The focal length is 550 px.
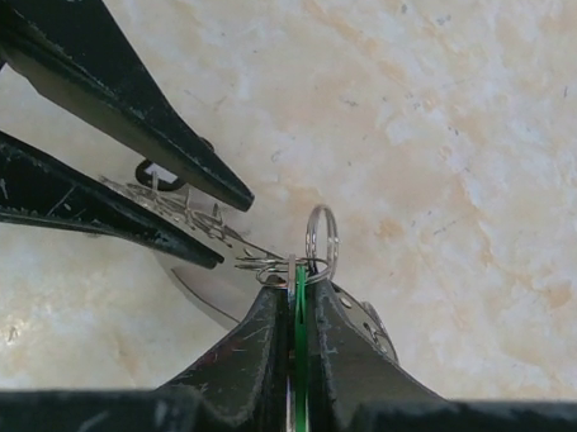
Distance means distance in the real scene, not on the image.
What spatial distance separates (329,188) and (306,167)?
0.016m

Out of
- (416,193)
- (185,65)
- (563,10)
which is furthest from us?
(563,10)

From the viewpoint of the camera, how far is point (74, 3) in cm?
10.8

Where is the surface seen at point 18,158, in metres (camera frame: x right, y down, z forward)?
(-0.053, -0.011, 0.110)

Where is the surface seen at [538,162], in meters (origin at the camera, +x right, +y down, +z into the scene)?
(0.151, -0.032, 0.322)

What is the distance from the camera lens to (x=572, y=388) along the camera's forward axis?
0.308 metres

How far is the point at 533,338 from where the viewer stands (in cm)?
30.6

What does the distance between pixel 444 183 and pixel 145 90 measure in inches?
8.52

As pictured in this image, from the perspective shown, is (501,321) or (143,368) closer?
(143,368)

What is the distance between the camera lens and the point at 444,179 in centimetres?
30.6

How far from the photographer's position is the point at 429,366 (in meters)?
0.290

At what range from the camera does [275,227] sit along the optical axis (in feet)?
0.918

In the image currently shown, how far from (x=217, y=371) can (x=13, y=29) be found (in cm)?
8.4

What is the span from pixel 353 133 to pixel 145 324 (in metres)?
0.144

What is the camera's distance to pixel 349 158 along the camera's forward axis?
294mm

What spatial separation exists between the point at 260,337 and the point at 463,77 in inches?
10.42

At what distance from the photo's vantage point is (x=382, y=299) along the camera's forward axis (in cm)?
28.8

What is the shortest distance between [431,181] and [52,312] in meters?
0.203

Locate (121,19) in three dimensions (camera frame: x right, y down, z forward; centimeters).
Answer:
(-8.3, -9.7, 27.4)

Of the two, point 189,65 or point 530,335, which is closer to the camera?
point 189,65

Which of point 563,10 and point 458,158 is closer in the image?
point 458,158

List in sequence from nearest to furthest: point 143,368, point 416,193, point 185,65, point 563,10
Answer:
point 143,368 → point 185,65 → point 416,193 → point 563,10

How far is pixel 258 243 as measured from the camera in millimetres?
276
